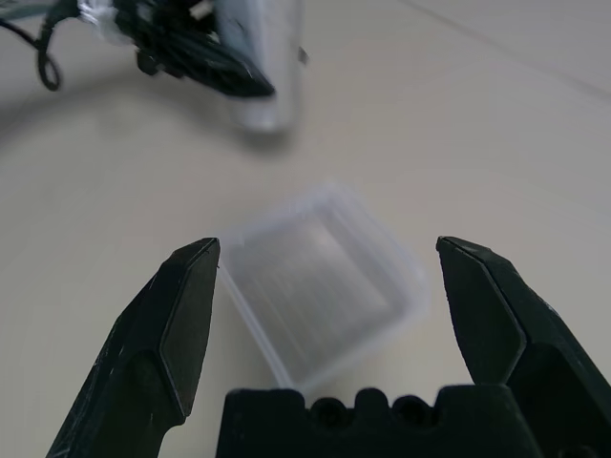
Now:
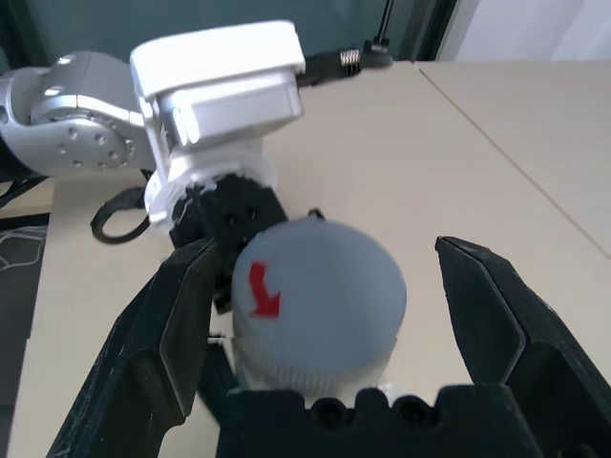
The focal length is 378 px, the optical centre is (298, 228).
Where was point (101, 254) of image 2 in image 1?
[34, 181]
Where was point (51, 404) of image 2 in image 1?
[16, 303]
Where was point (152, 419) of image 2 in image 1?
on the gripper
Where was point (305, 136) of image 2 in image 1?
hidden
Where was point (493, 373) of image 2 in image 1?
on the gripper
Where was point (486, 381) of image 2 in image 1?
on the gripper
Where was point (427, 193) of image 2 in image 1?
[349, 55]
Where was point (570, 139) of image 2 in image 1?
out of view
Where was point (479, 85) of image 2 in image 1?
out of view
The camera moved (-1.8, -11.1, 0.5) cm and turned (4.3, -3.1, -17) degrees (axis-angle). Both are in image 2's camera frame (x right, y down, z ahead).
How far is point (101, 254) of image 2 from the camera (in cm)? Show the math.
Same point in image 1: (34, 181)
Lens distortion: small
With the camera's turn undone = (34, 181) rotated by (-4.3, 3.1, 17) degrees = (86, 142)
Parallax in y = 142 − 254 = -112 px
Pixels from centre = 142 − 228 = -86 px
Depth = (focal length × move down − pixels from centre × move ahead) / parallax = (378 × (-11.1) − (-86) × 0.5) / (-112) = (-4195.8 − (-43)) / (-112) = -4152.8 / (-112) = 37.1 cm
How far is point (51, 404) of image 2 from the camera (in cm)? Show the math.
Same point in image 1: (16, 303)
Lens distortion: small
With the camera's turn undone = (16, 303) rotated by (-4.3, 3.1, 17) degrees = (31, 248)
Parallax in y = 248 − 404 = -156 px
Pixels from centre = 248 − 228 = 20 px
Depth = (focal length × move down − pixels from centre × move ahead) / parallax = (378 × (-11.1) − 20 × 0.5) / (-156) = (-4195.8 − 10) / (-156) = -4205.8 / (-156) = 27.0 cm
